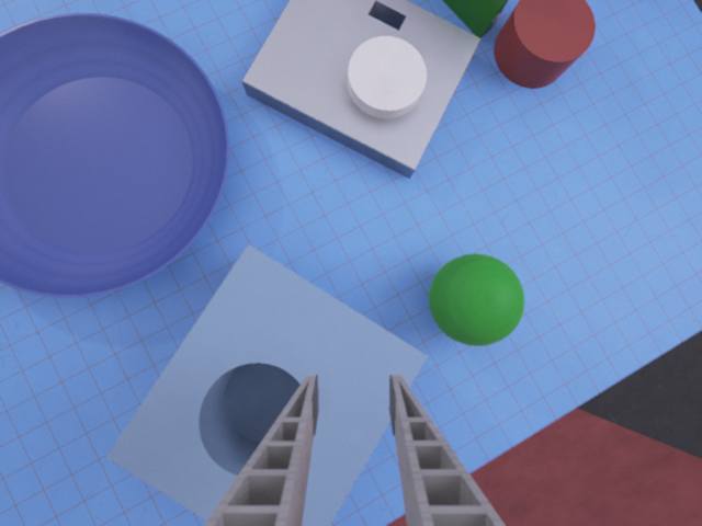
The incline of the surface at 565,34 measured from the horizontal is 0°.
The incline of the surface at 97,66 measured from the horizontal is 33°.
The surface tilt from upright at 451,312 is 37°.
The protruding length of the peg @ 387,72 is 10 mm.
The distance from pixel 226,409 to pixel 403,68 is 211 mm.
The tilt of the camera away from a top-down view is 7°.
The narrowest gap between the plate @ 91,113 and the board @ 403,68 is 17 mm.
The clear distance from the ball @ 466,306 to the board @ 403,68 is 55 mm.
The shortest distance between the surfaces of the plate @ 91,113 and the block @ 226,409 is 31 mm.
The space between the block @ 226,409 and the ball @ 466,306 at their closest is 18 mm.
